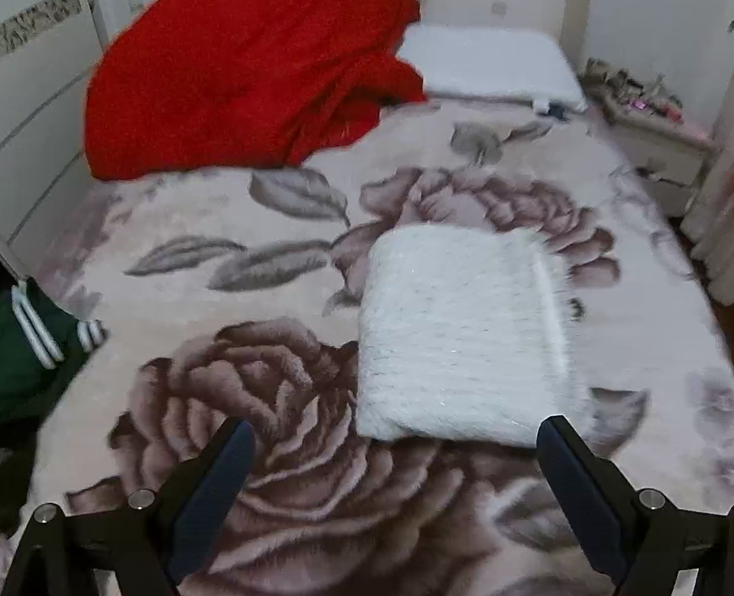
Operator: If I'm looking through this camera, how far away is pixel (x=668, y=125) in millimetres? No need to be exact.
Robot: 887 millimetres
Operator: What distance is pixel (x=569, y=145) from the camera at in millimetres? No need to be exact.
Robot: 747 millimetres
Operator: From where this photo was taken, how far away is pixel (x=551, y=333) in millimetres? No need to be exact.
Robot: 361 millimetres
Operator: How far from pixel (x=497, y=119) is pixel (x=347, y=148) in millimetres? No need to be exact.
Robot: 373 millimetres
Operator: Distance of pixel (x=493, y=496) from the lens in millimetres? No need to be exact.
Robot: 342 millimetres
Operator: Could you work out the distance between pixel (x=668, y=125) and pixel (x=314, y=583) in millimetres? No need to be exact.
Robot: 1487 millimetres
